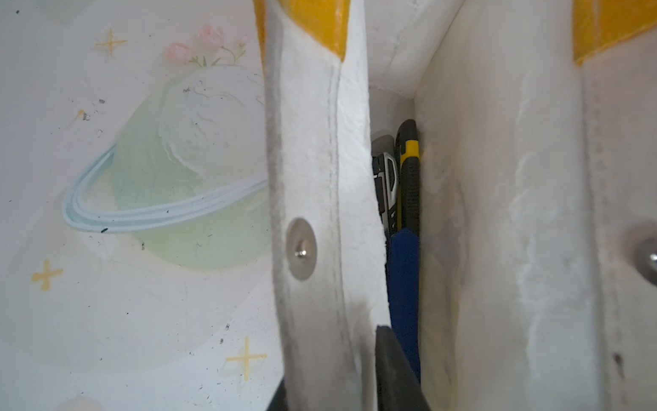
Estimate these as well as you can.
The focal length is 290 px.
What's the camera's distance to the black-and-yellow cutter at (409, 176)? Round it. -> I'd say 24 cm.
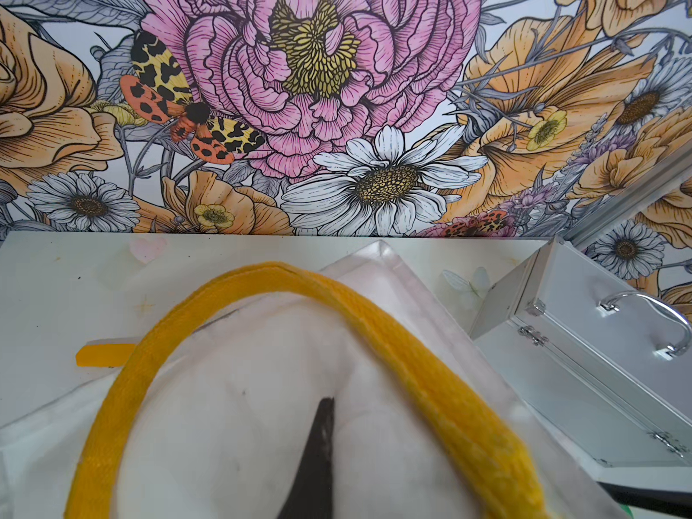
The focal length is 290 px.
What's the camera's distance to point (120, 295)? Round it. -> I'd say 41 cm.
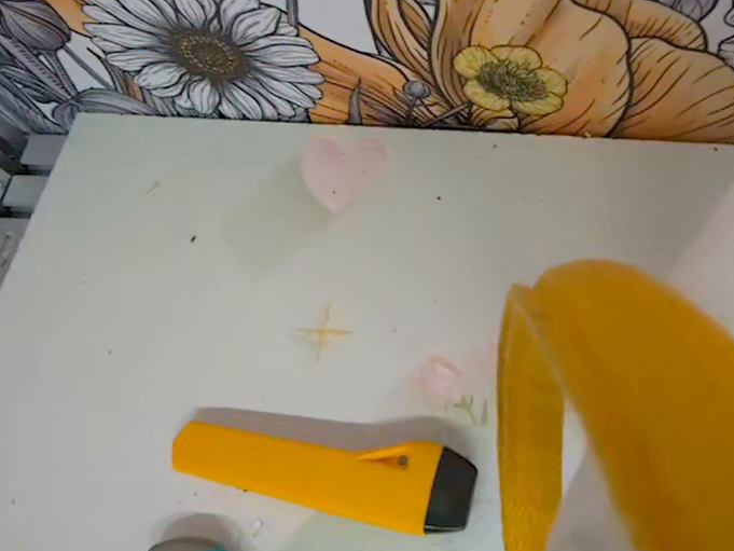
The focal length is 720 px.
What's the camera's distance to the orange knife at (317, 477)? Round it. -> I'd say 35 cm.
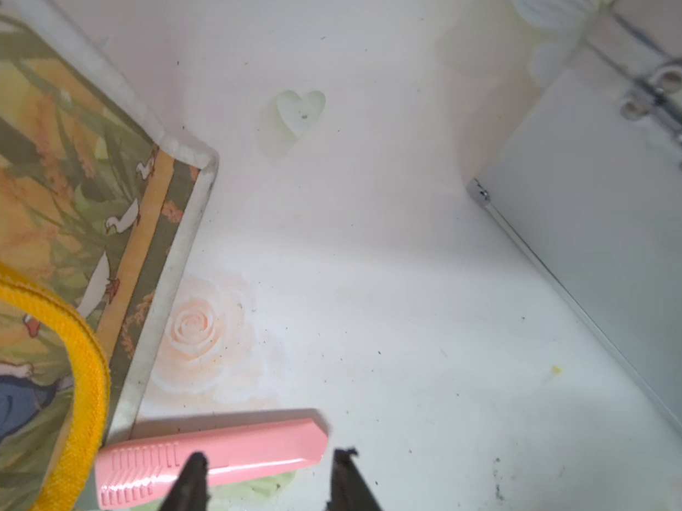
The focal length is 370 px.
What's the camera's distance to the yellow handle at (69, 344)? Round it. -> I'd say 14 cm.
